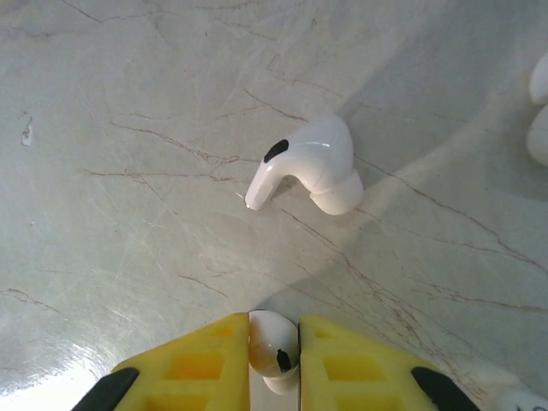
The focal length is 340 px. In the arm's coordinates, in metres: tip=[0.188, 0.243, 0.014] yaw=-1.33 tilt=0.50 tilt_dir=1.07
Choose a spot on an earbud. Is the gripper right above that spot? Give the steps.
Earbud: pixel (317, 154)
Spot straight below the gripper: (275, 333)
Gap right in the image ≈ 0.014 m
Gap up in the image ≈ 0.049 m
Image right, in the arm's axes = (cos(yaw), sin(yaw)) = (cos(-1.33), sin(-1.33)) = (0.238, -0.971)
Image up, in the arm's axes = (-sin(yaw), cos(yaw)) = (0.971, 0.238)
Move = gap right × image right + gap up × image up = 0.014 × (0.238, -0.971) + 0.049 × (0.971, 0.238) = (0.051, -0.002) m
Goal = tip + move = (0.188, 0.243) + (0.051, -0.002) = (0.239, 0.241) m
Distance to move = √(0.051² + (-0.002)²) = 0.051 m
Lined up (within 0.02 m)? 0.051 ≥ 0.02, so no
